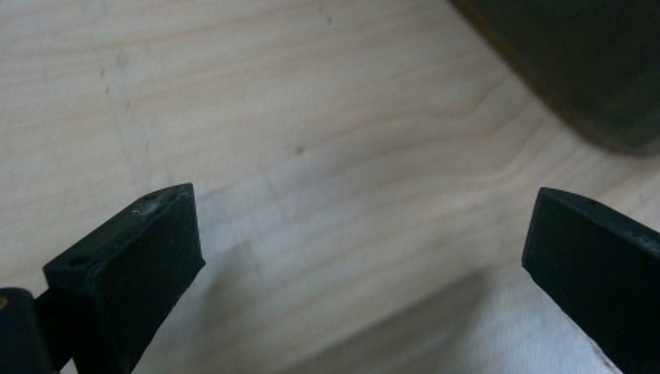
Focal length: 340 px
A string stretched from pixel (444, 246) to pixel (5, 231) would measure 14.2 cm.
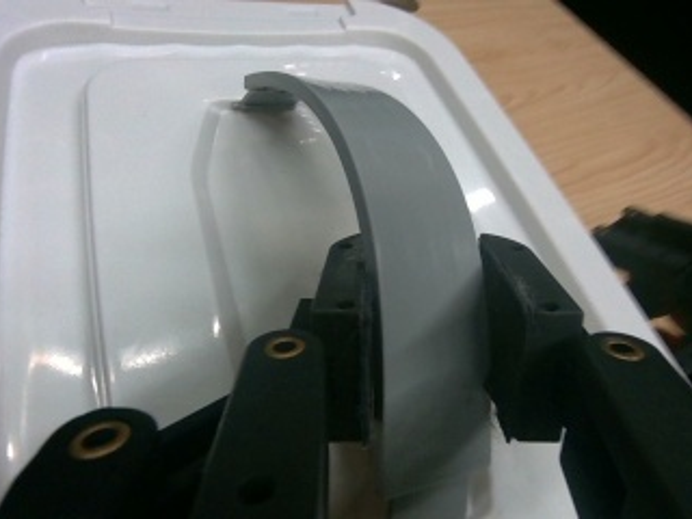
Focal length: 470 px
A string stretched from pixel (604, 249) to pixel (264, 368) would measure 23.0 cm.
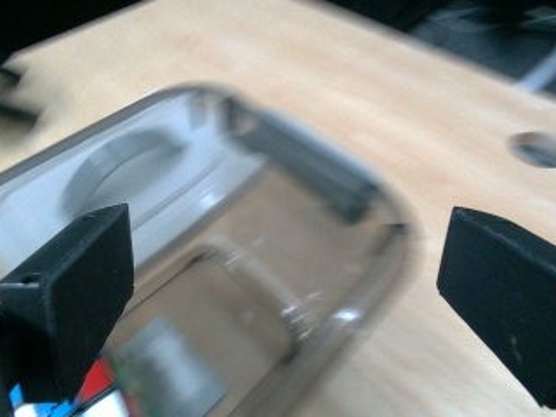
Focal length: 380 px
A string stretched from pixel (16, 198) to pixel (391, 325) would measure 33.4 cm.
